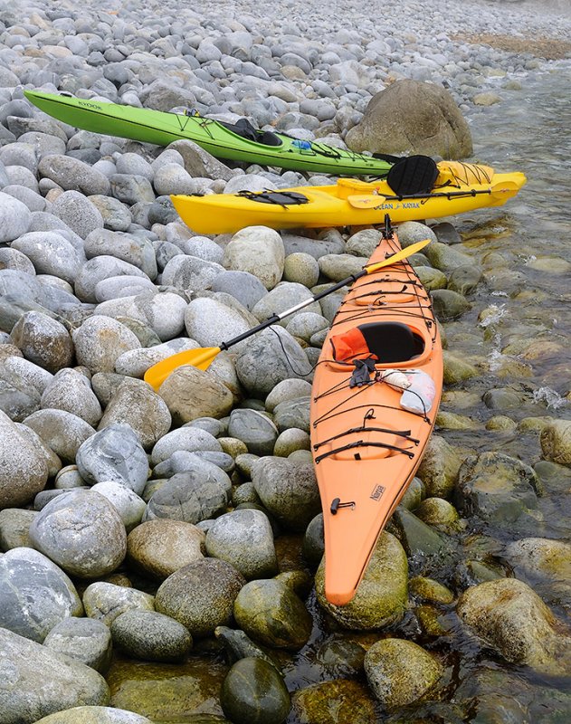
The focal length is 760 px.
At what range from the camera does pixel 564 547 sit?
3729mm

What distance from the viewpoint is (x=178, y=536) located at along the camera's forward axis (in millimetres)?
3469

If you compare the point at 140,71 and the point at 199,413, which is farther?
the point at 140,71

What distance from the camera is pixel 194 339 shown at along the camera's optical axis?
211 inches

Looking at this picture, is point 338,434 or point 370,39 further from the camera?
point 370,39

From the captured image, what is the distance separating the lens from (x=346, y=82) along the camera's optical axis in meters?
13.2

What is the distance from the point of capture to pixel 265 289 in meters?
6.25

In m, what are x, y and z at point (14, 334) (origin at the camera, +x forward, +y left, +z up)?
(4.77, 1.71, 0.17)

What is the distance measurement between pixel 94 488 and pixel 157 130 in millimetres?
5774

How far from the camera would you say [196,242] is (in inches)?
264

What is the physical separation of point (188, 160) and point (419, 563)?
5.91 m

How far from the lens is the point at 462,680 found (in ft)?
10.0

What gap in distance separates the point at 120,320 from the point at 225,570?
7.92 feet

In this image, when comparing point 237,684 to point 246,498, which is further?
point 246,498

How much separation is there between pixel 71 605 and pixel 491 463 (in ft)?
7.93

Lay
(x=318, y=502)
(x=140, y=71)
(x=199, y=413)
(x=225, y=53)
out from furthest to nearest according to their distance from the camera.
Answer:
(x=225, y=53) → (x=140, y=71) → (x=199, y=413) → (x=318, y=502)

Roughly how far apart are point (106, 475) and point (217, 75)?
9.56 meters

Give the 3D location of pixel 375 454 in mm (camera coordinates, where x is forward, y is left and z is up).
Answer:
(3742, -444, -459)

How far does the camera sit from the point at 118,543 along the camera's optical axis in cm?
335

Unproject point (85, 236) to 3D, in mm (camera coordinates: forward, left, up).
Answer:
(6480, 1715, 1074)

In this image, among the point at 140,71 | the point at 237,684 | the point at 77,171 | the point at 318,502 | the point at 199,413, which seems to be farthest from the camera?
the point at 140,71

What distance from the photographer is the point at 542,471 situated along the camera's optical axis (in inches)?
172

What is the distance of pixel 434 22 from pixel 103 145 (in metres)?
16.2
